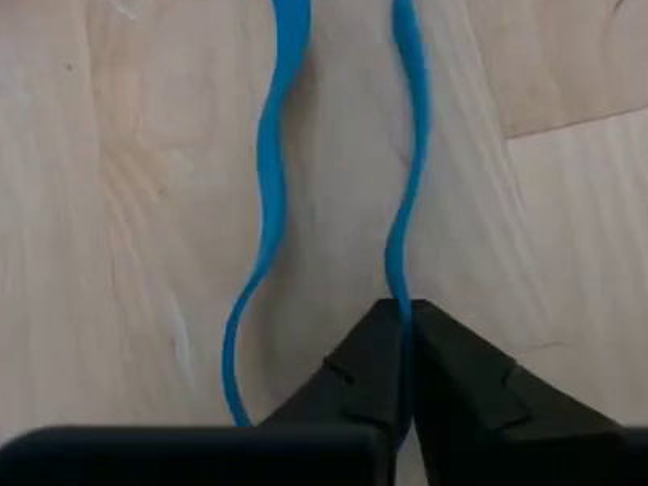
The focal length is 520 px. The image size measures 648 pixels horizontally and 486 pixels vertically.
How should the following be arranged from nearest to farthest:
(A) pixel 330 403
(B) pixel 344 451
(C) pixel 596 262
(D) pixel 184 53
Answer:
(B) pixel 344 451 → (A) pixel 330 403 → (C) pixel 596 262 → (D) pixel 184 53

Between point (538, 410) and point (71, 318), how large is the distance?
0.091 m

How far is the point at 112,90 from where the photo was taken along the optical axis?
0.118m

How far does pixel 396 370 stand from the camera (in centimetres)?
7.4

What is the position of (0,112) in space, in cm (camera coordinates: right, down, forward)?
(-7.5, -3.0, 12.3)

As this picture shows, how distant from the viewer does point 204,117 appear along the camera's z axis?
0.115 m

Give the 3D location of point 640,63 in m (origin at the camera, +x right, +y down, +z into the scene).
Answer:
(0.066, -0.038, 0.103)

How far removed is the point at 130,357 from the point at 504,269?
0.076m

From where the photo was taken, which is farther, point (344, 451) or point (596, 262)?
point (596, 262)

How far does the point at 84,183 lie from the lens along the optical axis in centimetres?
11.5

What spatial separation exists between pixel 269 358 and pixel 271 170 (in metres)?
0.040

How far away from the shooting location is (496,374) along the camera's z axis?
70 mm

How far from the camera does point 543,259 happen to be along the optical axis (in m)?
0.097

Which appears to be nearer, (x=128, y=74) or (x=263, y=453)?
(x=263, y=453)

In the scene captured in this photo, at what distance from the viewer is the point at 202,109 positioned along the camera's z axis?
11.7 centimetres

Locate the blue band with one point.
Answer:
(397, 280)

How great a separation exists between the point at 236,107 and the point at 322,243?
1.44 inches

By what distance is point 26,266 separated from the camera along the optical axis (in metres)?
0.112
